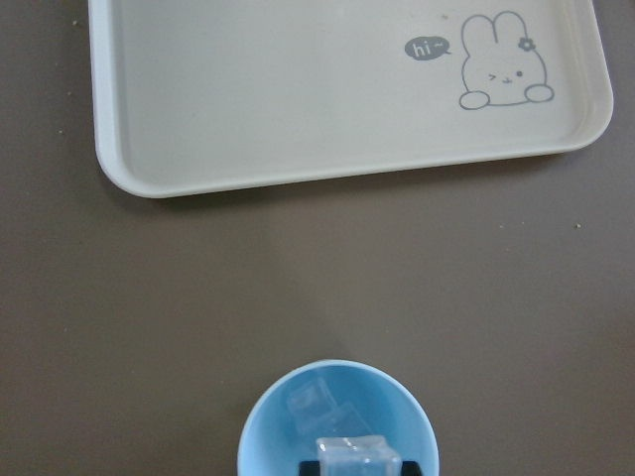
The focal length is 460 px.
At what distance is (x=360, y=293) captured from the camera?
0.267 metres

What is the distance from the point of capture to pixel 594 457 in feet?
0.844

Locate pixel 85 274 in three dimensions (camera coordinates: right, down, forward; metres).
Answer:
(-0.134, 0.022, 0.264)

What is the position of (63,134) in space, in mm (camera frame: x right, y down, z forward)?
(-153, -62, 275)

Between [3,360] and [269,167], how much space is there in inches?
7.31

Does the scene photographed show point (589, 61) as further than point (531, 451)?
Yes

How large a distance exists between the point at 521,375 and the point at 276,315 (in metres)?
0.145

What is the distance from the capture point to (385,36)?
0.944ft

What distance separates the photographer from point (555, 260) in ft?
0.893

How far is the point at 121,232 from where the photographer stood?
26.8 centimetres

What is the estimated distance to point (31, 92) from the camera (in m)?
0.278

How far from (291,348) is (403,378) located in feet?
0.217

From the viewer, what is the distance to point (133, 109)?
0.910ft

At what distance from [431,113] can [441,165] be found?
0.035m

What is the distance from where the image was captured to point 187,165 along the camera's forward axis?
0.896 ft

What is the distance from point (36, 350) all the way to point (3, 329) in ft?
0.074

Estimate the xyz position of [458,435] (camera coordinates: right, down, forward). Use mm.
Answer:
(79, 112, 257)

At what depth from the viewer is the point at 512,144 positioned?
0.918 ft

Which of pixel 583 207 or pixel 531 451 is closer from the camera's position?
pixel 531 451

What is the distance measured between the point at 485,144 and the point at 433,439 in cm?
17.9
